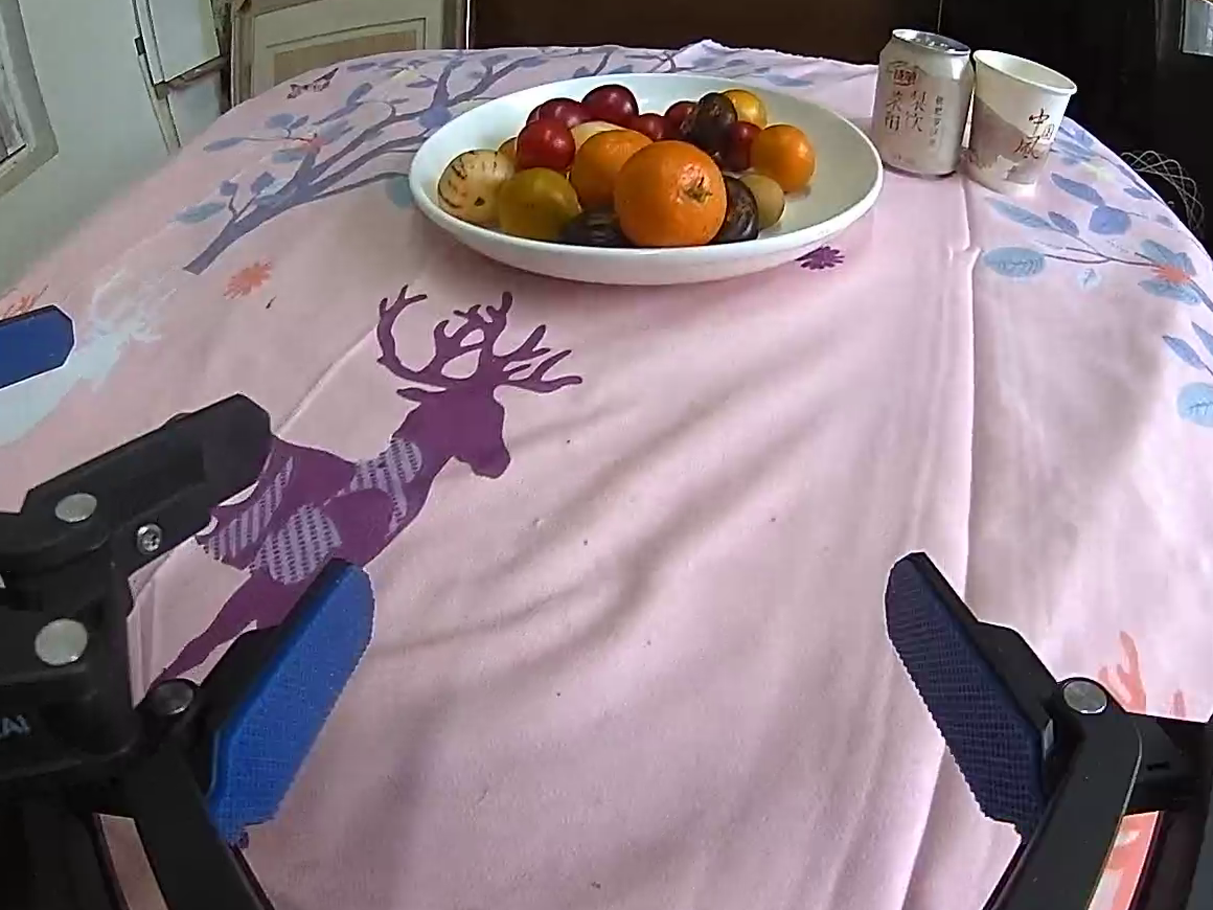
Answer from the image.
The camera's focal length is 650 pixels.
true distance the white plate seen at <839, 152> to the paper cup seen at <1020, 105> (millimeters) = 126
estimated width of the big orange seen at <670, 195> (millimeters) = 42
measured depth of the paper cup (millimeters) = 316
spatial distance the drink can seen at <927, 76> to the big orange seen at <670, 195> (millimeters) = 229
